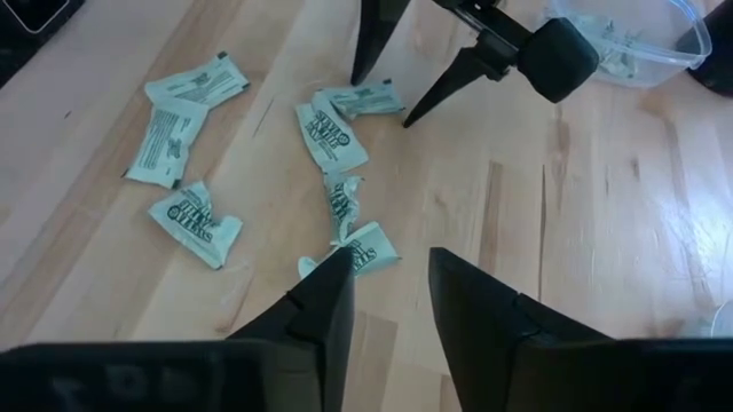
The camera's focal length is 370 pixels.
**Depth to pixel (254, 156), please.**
around 24.2 centimeters

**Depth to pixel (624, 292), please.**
around 25.5 centimeters

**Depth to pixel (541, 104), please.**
around 31.7 centimeters

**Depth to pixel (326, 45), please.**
around 29.6 centimeters

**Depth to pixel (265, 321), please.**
around 6.5 centimeters

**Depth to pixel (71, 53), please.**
around 24.7 centimeters

